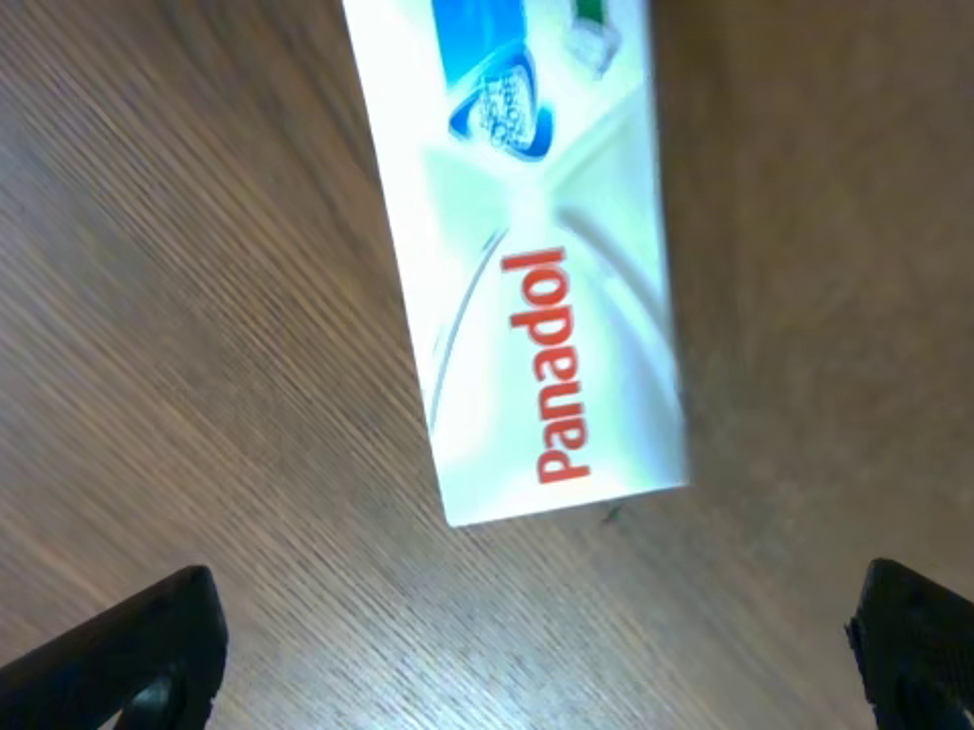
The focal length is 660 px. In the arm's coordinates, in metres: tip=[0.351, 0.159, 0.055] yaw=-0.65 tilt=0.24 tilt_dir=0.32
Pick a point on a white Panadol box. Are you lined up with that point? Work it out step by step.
White Panadol box: pixel (506, 80)
Spot straight below the gripper: (515, 485)
Offset right in the picture: about -0.002 m
Offset up in the picture: about 0.075 m
Picture right, in the arm's axes = (cos(yaw), sin(yaw)) = (cos(-0.65), sin(-0.65)) = (0.796, -0.605)
Picture up, in the arm's axes = (-sin(yaw), cos(yaw)) = (0.605, 0.796)
Move = offset right * picture right + offset up * picture up = -0.002 * (0.796, -0.605) + 0.075 * (0.605, 0.796) = (0.044, 0.061) m
New position = tip + move = (0.351, 0.159) + (0.044, 0.061) = (0.395, 0.220) m
Distance to move = sqrt(0.044^2 + 0.061^2) = 0.075 m
Lined up (within 0.02 m)? 0.075 >= 0.02, so no
